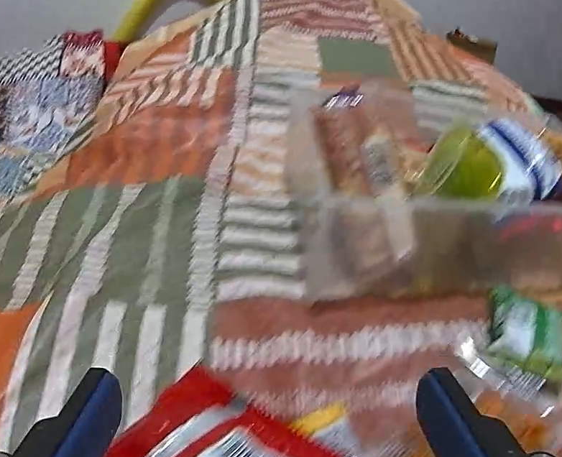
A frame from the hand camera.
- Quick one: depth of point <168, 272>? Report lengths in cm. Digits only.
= 27.8
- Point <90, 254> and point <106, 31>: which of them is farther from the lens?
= point <106, 31>
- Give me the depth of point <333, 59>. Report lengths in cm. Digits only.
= 56.9
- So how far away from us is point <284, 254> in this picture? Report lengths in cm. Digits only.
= 29.7
